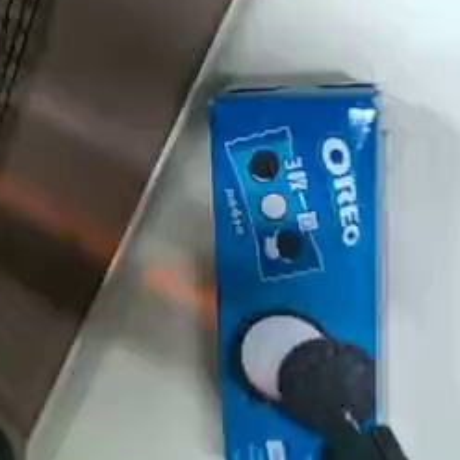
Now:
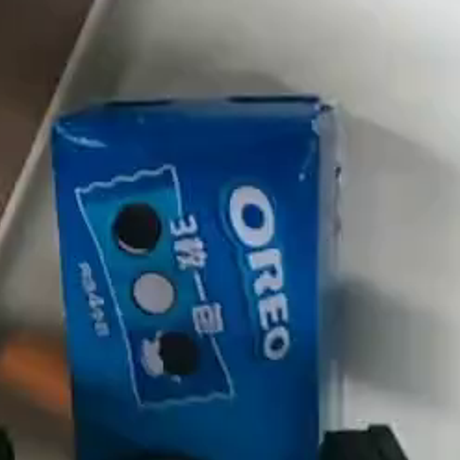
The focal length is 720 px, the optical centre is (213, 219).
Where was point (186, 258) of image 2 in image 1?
[295, 183]
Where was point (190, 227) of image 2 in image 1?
[297, 164]
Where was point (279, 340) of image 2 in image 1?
[352, 233]
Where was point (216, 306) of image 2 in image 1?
[313, 213]
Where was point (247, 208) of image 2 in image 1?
[333, 151]
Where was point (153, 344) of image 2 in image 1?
[272, 238]
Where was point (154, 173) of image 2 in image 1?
[275, 131]
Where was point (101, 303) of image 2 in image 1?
[239, 214]
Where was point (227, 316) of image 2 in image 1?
[320, 219]
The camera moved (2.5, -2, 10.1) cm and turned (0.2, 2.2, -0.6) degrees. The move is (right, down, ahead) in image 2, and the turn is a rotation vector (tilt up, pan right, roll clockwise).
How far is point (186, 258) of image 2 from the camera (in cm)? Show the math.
Same point in image 1: (295, 183)
Lens distortion: small
Without the rotation = (295, 183) rotated by (-0.2, -2.2, 0.6) degrees = (267, 186)
Disparity in x = 267 - 186 = 81 px
Pixels from centre = 267 - 213 = 54 px
Depth = (focal length * move right - pixels from centre * move ahead) / disparity = (720 * 2.5 - 54 * 10.1) / 81 = (1800 - 545.4) / 81 = 1254.6 / 81 = 15.5 cm
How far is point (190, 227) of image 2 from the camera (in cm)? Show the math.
Same point in image 1: (297, 164)
Lens distortion: small
Without the rotation = (297, 164) rotated by (-0.2, -2.2, 0.6) degrees = (270, 167)
Disparity in x = 270 - 190 = 80 px
Pixels from centre = 270 - 213 = 57 px
Depth = (focal length * move right - pixels from centre * move ahead) / disparity = (720 * 2.5 - 57 * 10.1) / 80 = (1800 - 575.7) / 80 = 1224.3 / 80 = 15.3 cm
